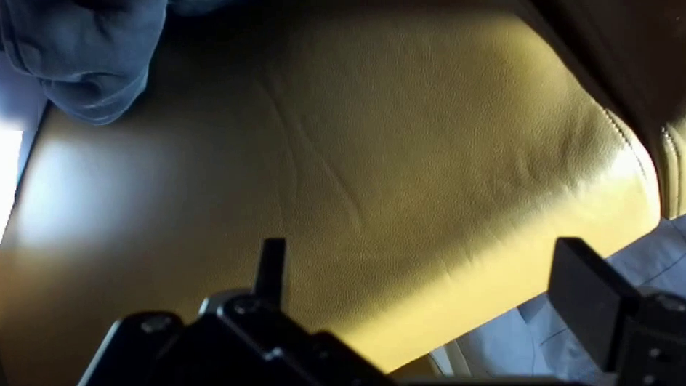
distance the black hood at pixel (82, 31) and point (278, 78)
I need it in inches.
5.9 in
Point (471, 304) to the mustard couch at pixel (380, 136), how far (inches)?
6.1 in
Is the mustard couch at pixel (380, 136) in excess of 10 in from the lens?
yep
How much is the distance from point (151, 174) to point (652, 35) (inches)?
15.3 in
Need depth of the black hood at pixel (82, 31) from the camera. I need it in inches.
15.7 in
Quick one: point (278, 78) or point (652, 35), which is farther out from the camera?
point (278, 78)
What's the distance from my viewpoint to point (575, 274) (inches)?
5.8 in
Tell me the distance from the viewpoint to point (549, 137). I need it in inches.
14.4 in
